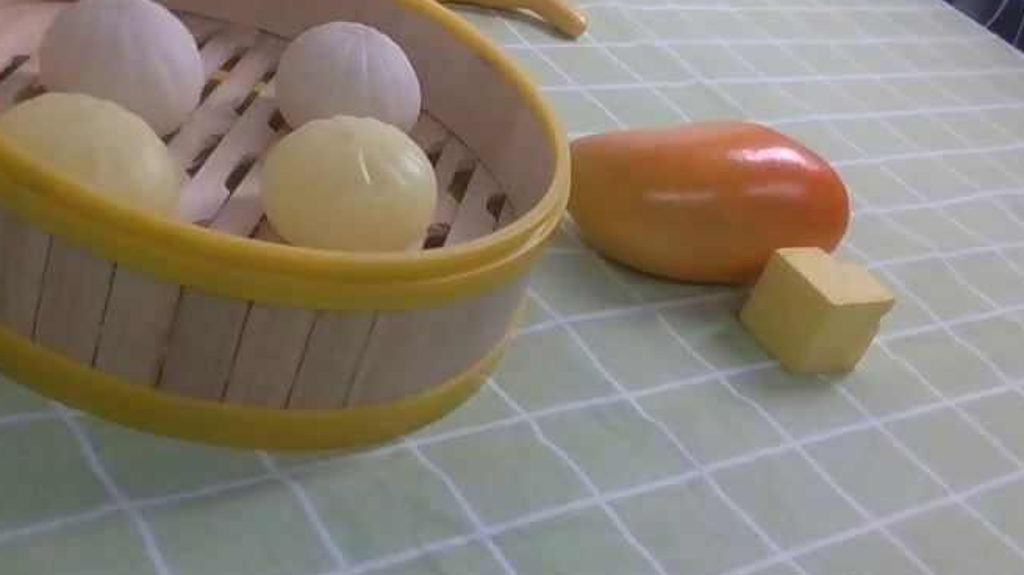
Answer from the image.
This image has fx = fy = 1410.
- If one were laid flat on top of the other, which could completely hide the other from above, the yellow cube near column 813, row 310 or the basket near column 224, row 336?
- The basket
- If the photo were rotated a quarter turn counterclockwise, would the yellow cube near column 813, row 310 end up nearer the bottom or top?
- Top
- From the middle of the image, which direction, right or left, should a sideways sweep go so that it meets the yellow cube near column 813, row 310 on its way to the border?
- Right
